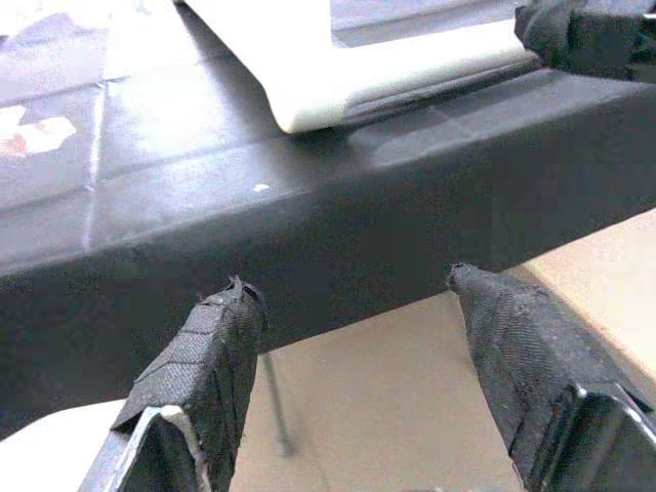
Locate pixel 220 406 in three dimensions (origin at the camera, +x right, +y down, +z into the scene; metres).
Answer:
(-0.020, 0.028, 0.072)

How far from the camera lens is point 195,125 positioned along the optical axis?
297 millimetres

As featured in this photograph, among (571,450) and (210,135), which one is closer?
(571,450)

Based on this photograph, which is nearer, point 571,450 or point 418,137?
point 571,450

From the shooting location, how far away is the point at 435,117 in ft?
0.914

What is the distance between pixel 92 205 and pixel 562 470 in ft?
0.850

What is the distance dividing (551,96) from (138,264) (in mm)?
283

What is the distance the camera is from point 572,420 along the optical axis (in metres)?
0.062

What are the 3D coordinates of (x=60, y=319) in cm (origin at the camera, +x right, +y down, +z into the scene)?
(-15.5, 4.1, 23.4)

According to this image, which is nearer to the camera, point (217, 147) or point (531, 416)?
point (531, 416)

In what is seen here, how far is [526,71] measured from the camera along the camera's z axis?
0.312m

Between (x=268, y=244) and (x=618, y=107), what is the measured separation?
0.246 meters

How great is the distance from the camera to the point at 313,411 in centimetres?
85.6

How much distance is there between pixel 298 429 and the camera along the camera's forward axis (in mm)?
838

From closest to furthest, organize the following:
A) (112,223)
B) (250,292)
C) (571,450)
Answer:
(571,450) → (250,292) → (112,223)

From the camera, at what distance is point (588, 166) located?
0.294m

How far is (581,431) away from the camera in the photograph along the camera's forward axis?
0.203ft

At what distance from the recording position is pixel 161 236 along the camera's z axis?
0.750ft

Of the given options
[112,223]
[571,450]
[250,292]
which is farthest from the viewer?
[112,223]

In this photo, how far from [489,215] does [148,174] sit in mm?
225

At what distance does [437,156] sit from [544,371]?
20.3cm

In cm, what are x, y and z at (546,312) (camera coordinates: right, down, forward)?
(3.8, 1.2, 7.5)
